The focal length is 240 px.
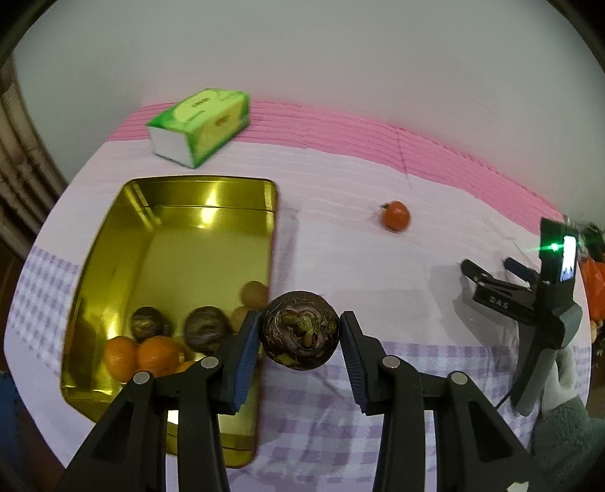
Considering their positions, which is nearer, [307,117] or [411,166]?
[411,166]

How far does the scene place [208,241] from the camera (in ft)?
0.76

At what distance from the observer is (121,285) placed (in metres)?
0.19

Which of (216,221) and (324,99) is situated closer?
(216,221)

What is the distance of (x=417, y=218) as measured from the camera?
28.5 centimetres

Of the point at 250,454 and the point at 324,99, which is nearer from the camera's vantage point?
the point at 250,454

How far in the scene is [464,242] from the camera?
0.903 ft

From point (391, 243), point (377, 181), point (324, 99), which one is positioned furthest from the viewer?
point (324, 99)

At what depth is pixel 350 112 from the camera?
0.40 metres

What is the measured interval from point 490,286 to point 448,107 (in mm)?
355

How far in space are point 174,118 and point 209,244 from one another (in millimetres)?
184

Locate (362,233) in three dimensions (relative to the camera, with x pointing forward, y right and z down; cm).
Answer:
(26.0, 6.7, -1.5)

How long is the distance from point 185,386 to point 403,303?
0.21 metres

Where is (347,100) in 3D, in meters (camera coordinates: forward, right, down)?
(0.379, 0.083, -0.274)

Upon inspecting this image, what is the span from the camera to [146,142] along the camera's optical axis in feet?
1.03

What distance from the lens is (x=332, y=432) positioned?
152mm

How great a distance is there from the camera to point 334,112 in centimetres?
39.6

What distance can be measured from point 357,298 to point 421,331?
7.8 cm

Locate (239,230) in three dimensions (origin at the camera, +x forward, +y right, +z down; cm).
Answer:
(24.1, -6.6, -1.7)

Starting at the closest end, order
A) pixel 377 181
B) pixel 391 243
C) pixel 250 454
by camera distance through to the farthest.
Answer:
pixel 250 454
pixel 391 243
pixel 377 181

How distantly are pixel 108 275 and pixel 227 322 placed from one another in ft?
0.47

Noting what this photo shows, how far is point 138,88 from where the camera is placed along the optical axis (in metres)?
0.36

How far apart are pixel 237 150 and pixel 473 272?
1.147 ft
